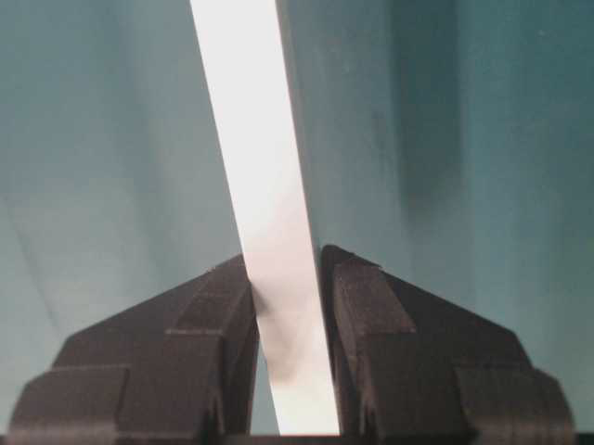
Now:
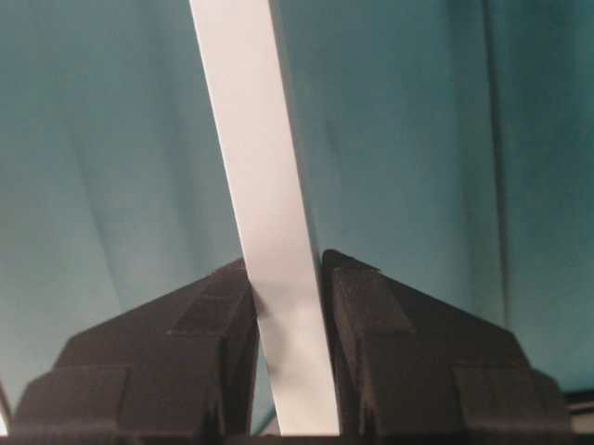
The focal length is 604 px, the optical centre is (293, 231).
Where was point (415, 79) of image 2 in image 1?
[525, 44]
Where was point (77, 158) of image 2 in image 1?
out of view
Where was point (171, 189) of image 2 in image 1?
[128, 204]
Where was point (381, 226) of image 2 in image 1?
[447, 267]
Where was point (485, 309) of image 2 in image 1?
[589, 383]
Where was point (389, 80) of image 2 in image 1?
[481, 44]
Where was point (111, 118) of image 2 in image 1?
[29, 94]
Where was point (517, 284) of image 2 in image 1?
out of view
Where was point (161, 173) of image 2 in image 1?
[111, 180]
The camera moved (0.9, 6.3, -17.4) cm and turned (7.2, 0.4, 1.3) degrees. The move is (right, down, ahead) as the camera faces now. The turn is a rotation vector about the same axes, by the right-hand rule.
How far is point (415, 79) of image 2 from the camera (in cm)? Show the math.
In image 1: (525, 44)
Lens distortion: small
Without the rotation = (525, 44) rotated by (-7.2, -0.4, -1.3) degrees = (510, 120)
Shift in x = 510 - 415 = 95 px
Pixels from centre = 510 - 293 = 217 px
Depth = (focal length · move right - pixels from centre · move ahead) / shift = (604 · 0.9 - 217 · (-17.4)) / 95 = (543.6 - (-3775.8)) / 95 = 4319.4 / 95 = 45.5 cm
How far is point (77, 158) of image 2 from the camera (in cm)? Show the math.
In image 1: out of view, so can't triangulate
Depth by eye ≈ 49.2 cm
